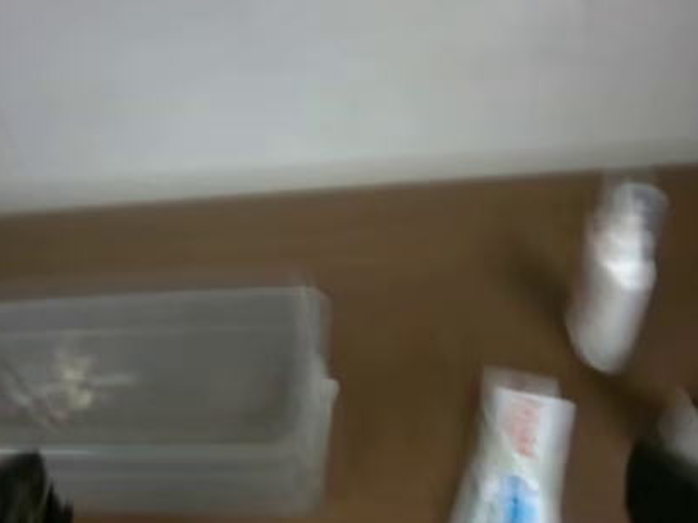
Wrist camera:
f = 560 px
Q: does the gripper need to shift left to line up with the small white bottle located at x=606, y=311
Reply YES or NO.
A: NO
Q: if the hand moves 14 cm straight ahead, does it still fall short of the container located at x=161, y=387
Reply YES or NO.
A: YES
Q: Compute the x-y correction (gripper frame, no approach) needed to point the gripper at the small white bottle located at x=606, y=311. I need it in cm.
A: 19.8 cm to the right / 10.8 cm down
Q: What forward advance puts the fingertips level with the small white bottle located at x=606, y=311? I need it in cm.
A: 26.4 cm
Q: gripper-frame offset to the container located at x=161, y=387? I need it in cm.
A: 13.3 cm to the left / 21.0 cm down / 31.8 cm forward
